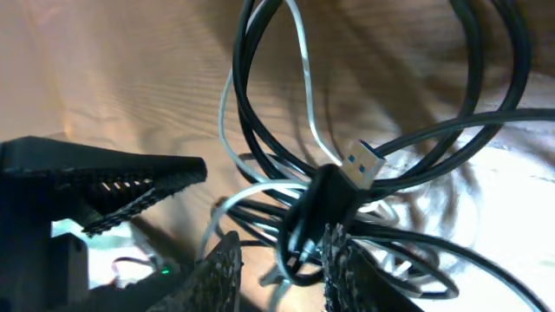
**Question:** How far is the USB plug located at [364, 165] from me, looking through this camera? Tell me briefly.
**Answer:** 98 millimeters or so.

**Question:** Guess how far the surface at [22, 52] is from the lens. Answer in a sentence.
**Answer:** I'd estimate 667 millimeters.

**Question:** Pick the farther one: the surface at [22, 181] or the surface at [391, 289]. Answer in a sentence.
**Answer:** The more distant is the surface at [22, 181].

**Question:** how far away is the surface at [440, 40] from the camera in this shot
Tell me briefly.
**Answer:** Around 119 millimeters.

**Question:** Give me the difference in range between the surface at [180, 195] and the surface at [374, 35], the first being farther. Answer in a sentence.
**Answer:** It's 233 millimeters farther away.

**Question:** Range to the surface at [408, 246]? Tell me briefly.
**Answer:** Maybe 152 millimeters.

